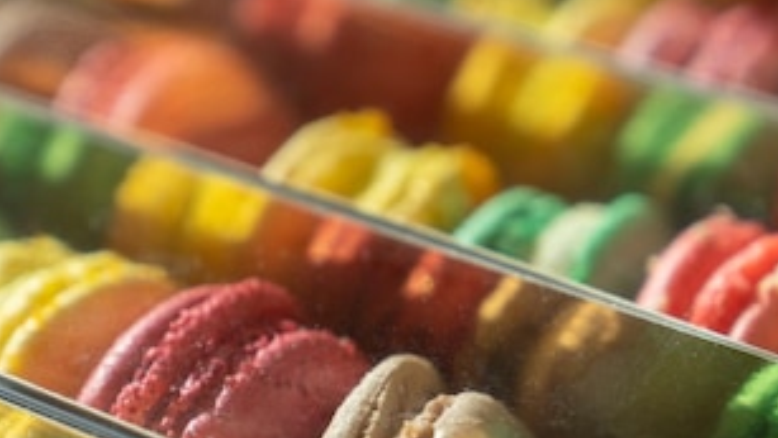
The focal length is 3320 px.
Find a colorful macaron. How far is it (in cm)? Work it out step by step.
Pixel: (229, 375)
Opposite edges: (100, 363), (350, 388)
Size in pixels = √((350 - 100)² + (388 - 363)²) = 251 px
True size ≈ 3.7 cm
Depth = focal length × true size / size in pixels = 3320 × 3.7 / 251 = 48.9 cm
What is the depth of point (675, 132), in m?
0.559
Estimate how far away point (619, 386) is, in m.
0.474
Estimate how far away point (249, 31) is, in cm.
60.9
